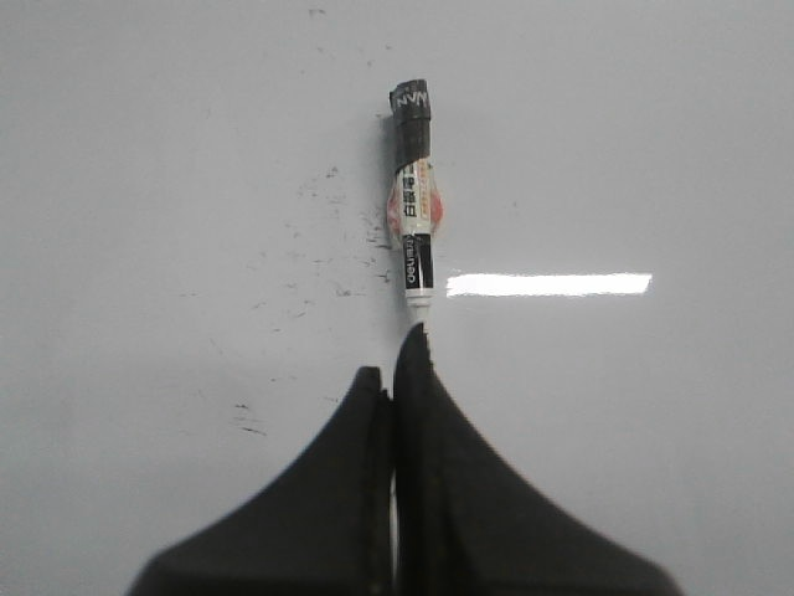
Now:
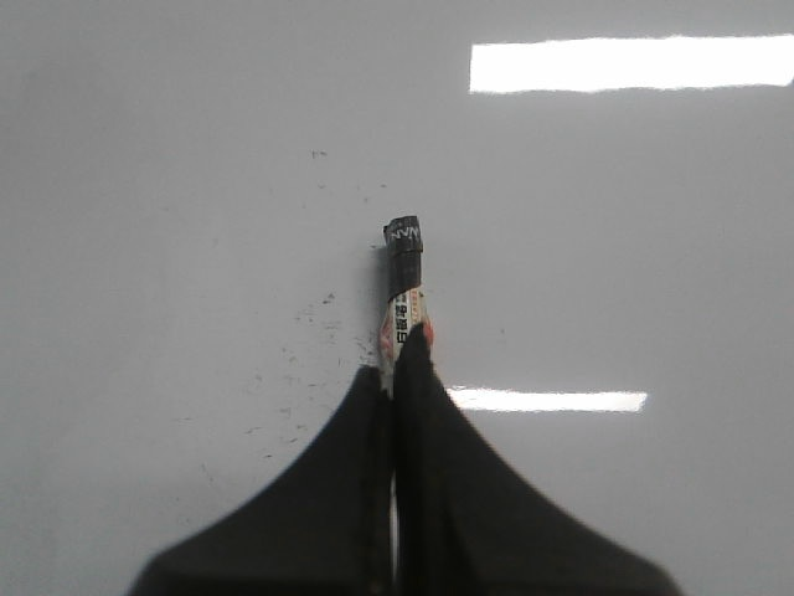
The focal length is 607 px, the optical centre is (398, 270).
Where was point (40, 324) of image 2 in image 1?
[34, 199]
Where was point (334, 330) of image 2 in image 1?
[338, 205]
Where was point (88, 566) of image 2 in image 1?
[105, 434]
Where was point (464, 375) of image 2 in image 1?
[471, 256]
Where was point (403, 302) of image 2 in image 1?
[411, 174]
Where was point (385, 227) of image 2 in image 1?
[390, 93]
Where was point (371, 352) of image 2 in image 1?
[378, 227]
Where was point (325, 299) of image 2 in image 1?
[328, 173]
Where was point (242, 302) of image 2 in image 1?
[242, 176]
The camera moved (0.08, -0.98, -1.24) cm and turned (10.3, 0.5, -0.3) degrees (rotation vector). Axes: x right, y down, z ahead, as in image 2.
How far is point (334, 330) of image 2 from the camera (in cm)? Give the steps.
In image 1: (338, 205)
Lens distortion: small
Without the rotation = (338, 205) rotated by (-10.3, -0.5, 0.3) degrees = (333, 314)
Disparity in y = 314 - 330 = -16 px
Pixels from centre = 314 - 270 = 44 px
Depth = (focal length · move down - pixels from centre · move ahead) / disparity = (607 · (-0.98) - 44 · (-1.24)) / (-16) = (-594.86 - (-54.56)) / (-16) = -540.3 / (-16) = 33.8 cm
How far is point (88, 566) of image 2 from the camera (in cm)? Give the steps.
In image 1: (105, 434)
Lens distortion: small
Without the rotation = (105, 434) rotated by (-10.3, -0.5, 0.3) degrees = (77, 558)
Disparity in x = 77 - 88 = -11 px
Pixels from centre = 77 - 398 = -321 px
Depth = (focal length · move right - pixels from centre · move ahead) / disparity = (607 · 0.08 - (-321) · (-1.24)) / (-11) = (48.56 - 398.04) / (-11) = -349.48 / (-11) = 31.8 cm
